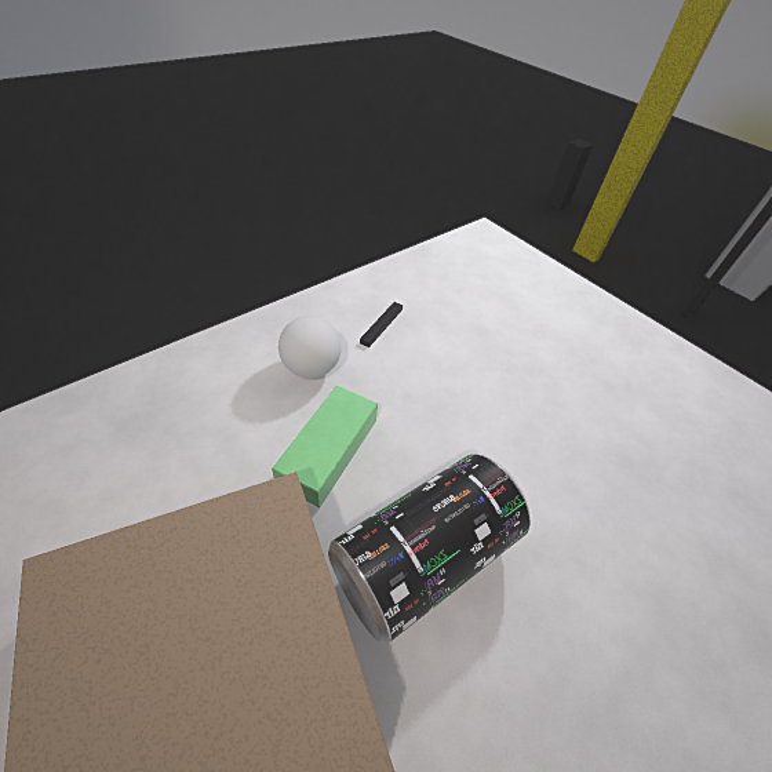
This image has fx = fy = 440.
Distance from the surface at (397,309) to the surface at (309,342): 13.8 centimeters
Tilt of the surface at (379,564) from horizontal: 4°
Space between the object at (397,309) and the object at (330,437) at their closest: 7.8 centimeters
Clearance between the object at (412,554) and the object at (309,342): 13.9 centimeters
